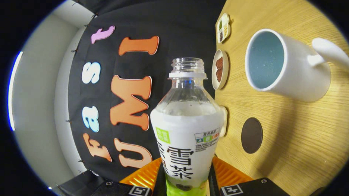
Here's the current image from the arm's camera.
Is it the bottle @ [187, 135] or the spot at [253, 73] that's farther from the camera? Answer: the spot at [253, 73]
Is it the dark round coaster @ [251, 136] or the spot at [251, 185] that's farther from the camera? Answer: the dark round coaster @ [251, 136]
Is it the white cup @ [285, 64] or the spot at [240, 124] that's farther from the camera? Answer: the spot at [240, 124]
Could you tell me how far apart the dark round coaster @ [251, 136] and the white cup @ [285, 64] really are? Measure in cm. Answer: around 22.0 centimetres
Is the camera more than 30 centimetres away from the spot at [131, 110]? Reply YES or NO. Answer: YES
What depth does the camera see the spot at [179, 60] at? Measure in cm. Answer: around 9.0 centimetres
